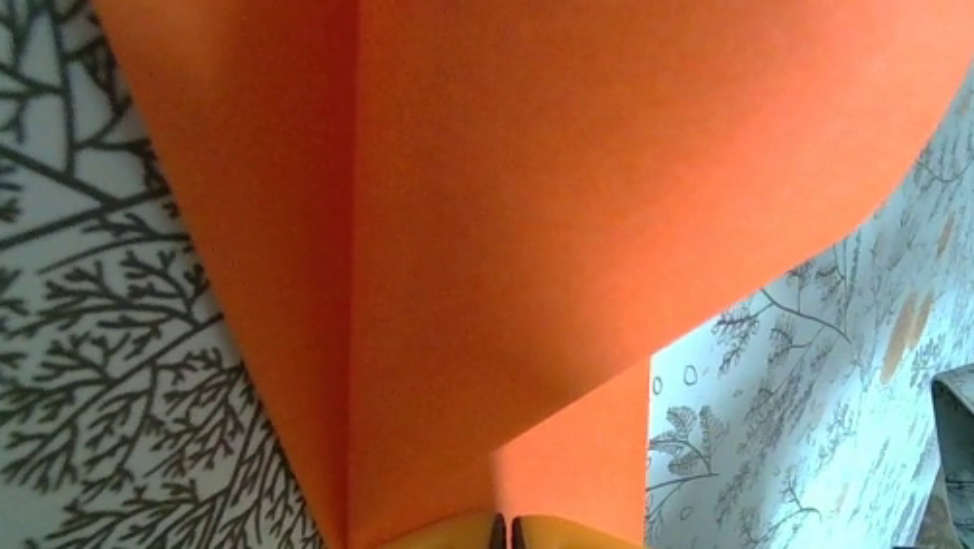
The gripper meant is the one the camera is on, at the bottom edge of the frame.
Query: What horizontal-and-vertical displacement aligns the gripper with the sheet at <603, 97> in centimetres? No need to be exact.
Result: right: 1 cm, up: 6 cm
